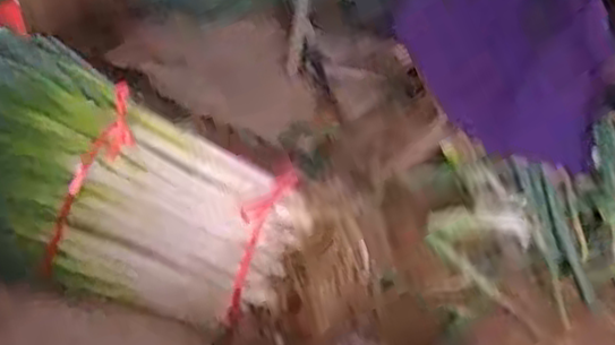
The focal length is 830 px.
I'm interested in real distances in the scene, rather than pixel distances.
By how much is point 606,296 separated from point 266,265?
0.61 metres

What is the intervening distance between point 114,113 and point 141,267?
0.24 metres

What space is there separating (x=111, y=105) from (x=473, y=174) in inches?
25.13

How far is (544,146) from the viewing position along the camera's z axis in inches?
57.39

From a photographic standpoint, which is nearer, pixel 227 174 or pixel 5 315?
pixel 5 315

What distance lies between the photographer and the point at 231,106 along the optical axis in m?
2.12

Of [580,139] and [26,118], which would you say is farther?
[580,139]

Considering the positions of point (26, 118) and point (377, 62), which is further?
point (377, 62)

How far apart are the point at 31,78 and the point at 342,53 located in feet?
3.00

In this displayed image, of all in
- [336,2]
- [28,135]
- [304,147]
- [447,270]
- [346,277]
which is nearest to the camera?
[346,277]

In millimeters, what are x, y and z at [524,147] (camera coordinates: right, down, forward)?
(381, -46, 1490)

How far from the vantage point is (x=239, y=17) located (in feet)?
6.43

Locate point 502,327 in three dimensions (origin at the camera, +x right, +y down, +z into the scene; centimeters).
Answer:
(27.7, 22.1, 122.2)

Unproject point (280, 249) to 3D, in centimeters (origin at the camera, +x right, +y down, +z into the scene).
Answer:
(-3.9, 10.4, 113.8)

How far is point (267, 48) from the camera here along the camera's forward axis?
2013mm

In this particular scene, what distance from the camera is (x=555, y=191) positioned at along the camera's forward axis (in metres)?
1.45

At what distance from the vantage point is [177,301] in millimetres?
1169

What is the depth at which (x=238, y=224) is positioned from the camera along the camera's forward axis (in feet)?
3.77

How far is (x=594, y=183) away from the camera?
4.683 feet

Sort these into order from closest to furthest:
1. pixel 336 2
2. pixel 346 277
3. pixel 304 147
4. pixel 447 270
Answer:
1. pixel 346 277
2. pixel 447 270
3. pixel 304 147
4. pixel 336 2

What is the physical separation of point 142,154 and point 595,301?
769 mm

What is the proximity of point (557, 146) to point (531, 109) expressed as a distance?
81 mm

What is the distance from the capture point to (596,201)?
1.43 metres
